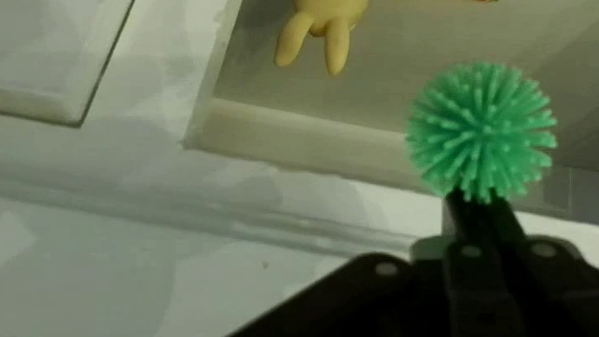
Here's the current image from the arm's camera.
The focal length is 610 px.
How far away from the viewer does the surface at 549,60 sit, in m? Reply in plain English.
Looks like 0.589 m.
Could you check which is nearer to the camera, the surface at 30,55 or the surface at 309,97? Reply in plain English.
The surface at 30,55, by the look of it.
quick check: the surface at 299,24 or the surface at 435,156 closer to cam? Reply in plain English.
The surface at 435,156, it seems.
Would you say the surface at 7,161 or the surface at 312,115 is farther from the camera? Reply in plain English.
My answer is the surface at 312,115.
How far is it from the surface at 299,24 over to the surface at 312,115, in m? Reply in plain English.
Close to 0.333 m.
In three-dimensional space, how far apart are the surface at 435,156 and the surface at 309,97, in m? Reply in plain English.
I'd say 0.609 m.
